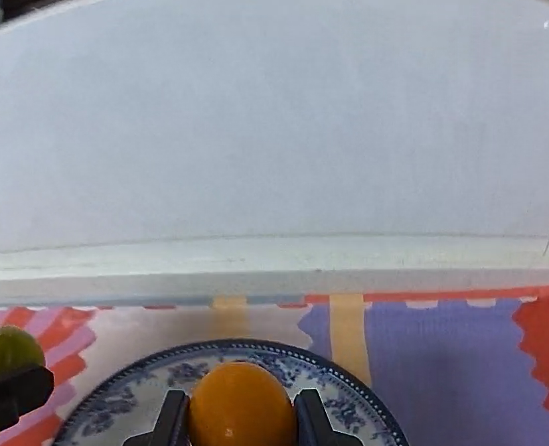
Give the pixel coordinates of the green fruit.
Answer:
[12, 349]

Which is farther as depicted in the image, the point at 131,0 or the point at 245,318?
the point at 245,318

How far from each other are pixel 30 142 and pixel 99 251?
10.3 centimetres

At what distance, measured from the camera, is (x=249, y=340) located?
0.268 m

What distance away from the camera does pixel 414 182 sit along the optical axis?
26.7 centimetres

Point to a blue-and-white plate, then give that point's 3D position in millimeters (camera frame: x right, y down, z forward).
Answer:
[376,419], at (61, 111, 211)

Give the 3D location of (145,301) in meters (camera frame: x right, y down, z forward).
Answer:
(-0.102, 0.060, 0.306)

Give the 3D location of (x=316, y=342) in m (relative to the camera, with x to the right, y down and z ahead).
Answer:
(0.030, 0.083, 0.276)

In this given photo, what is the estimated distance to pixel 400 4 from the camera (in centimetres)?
20.6

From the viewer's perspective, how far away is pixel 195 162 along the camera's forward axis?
265 millimetres

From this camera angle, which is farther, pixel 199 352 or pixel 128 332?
pixel 128 332

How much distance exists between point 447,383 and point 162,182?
0.236 m

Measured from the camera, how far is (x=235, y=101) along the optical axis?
9.53 inches

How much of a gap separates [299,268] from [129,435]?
0.162 m

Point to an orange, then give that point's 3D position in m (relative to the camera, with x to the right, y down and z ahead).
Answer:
[242, 421], at (-0.007, 0.048, 0.090)

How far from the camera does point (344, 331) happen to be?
11.01 inches

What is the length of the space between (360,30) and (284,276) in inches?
6.88

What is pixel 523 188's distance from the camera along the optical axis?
0.862 ft

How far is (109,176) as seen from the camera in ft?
0.885
